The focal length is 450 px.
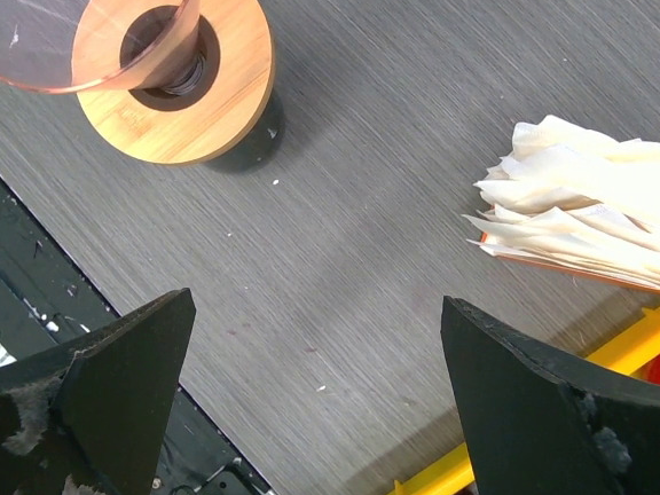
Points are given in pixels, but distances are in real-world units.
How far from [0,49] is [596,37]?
16.26 inches

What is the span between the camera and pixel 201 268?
1.321 feet

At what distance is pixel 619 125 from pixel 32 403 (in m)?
0.431

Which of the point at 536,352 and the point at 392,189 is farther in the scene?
the point at 392,189

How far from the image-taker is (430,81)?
381 mm

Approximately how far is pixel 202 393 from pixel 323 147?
24.7cm

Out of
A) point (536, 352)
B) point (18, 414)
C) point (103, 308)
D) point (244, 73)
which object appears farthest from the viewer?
point (103, 308)

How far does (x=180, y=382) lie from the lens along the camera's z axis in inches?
16.01

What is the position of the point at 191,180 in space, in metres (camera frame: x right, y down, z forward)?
(-0.124, -0.060, 0.401)

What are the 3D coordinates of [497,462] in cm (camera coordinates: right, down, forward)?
(3.8, 4.9, 10.2)

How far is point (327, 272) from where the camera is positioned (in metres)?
0.393

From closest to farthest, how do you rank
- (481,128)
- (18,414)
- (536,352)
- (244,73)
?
(18,414)
(536,352)
(244,73)
(481,128)

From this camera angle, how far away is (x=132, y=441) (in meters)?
0.104

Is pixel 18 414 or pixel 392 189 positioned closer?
pixel 18 414

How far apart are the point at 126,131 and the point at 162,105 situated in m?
0.026

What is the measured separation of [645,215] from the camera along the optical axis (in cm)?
24.4

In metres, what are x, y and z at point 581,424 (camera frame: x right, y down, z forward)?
(0.040, 0.028, 0.070)

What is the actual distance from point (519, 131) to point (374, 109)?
0.142 meters

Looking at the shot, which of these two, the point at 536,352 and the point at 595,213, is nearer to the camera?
the point at 536,352

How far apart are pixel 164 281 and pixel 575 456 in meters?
0.385

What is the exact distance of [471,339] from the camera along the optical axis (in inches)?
4.73

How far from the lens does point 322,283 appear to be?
0.393 m

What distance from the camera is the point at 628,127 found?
367mm
